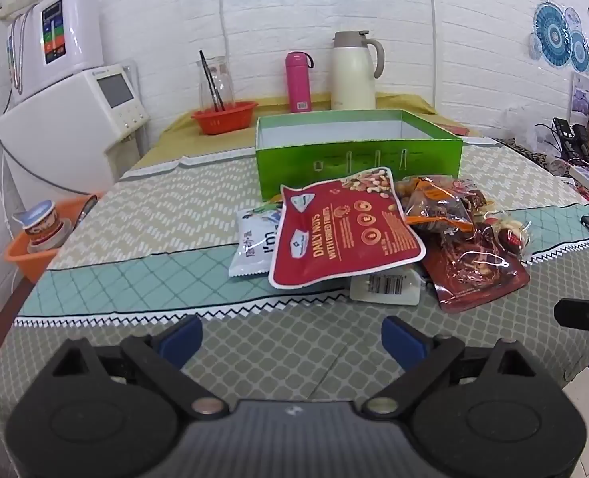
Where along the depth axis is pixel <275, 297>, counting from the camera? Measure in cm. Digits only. 23.4
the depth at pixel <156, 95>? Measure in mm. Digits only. 780
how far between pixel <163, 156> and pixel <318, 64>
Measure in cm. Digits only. 52.9
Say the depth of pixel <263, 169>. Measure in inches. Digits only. 13.7
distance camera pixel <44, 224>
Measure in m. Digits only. 0.526
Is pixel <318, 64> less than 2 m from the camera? Yes.
